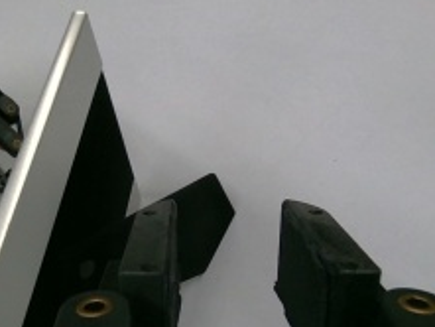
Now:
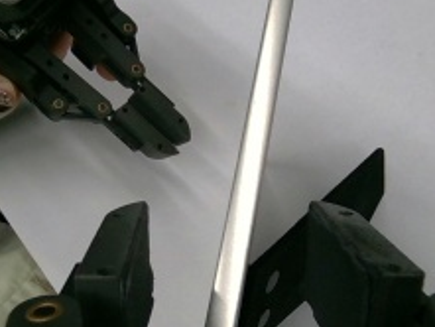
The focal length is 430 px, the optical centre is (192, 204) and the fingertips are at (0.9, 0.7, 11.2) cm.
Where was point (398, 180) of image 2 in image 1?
[248, 201]
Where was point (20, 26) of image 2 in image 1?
out of view
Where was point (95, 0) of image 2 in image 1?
out of view
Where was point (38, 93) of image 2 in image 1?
out of view
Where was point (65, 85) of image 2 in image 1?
out of view
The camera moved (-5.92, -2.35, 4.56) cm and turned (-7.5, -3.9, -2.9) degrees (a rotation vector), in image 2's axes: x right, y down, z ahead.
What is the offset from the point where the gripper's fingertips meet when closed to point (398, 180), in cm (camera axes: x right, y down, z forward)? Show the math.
Same point in image 1: (248, 201)
Lens distortion: small
Corrected for the turn = (248, 201) rotated by (7.5, 3.9, 2.9) degrees = (280, 148)
Disparity in x = 280 - 398 = -118 px
Pixels from centre = 280 - 192 = 88 px
Depth = (focal length * move right - pixels from centre * move ahead) / disparity = (430 * (-5.92) - 88 * 4.56) / (-118) = (-2545.6 - 401.28) / (-118) = -2946.88 / (-118) = 25.0 cm
Right of the camera = (x - centre x) * depth / focal length = (398 - 192) * 25.0 / 430 = 12.0 cm
Down from the camera = (y - centre y) * depth / focal length = (180 - 204) * 25.0 / 430 = -1.4 cm
From the fingertips = (right, down, depth) - fingertips = (12.0, -1.4, 25.0) - (0.9, 0.7, 11.2) = (11.1, -2.1, 13.8) cm
Is that point where the fingertips would close? no
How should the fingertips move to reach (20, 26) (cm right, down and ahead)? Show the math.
Same point in image 1: out of view, so can't triangulate
Depth by eye: about 20.5 cm
Right of the camera: about -8.3 cm
Down from the camera: about -8.6 cm
From the fingertips = (right, down, depth) - fingertips = (-8.3, -8.6, 20.5) - (0.9, 0.7, 11.2) = (-9.2, -9.3, 9.3) cm
Is that point where the fingertips would close? no
